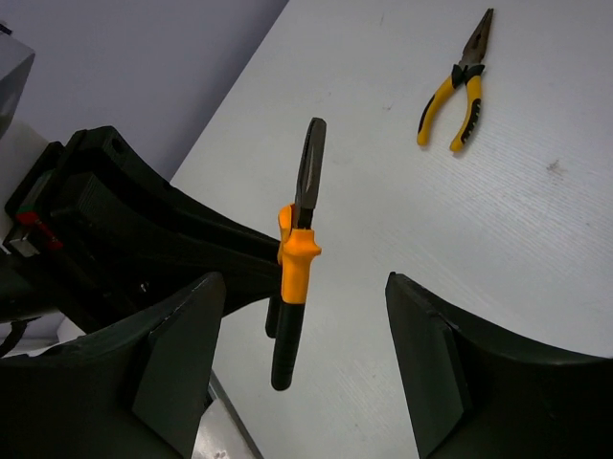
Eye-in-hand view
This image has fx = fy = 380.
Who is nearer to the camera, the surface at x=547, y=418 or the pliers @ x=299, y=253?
the surface at x=547, y=418
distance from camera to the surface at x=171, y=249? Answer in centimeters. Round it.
17 cm
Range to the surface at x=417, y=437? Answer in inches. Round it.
4 in
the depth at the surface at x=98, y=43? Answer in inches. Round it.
20 in
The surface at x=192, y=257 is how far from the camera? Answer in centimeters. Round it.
18 cm
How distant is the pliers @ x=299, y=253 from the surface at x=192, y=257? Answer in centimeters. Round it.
5 cm
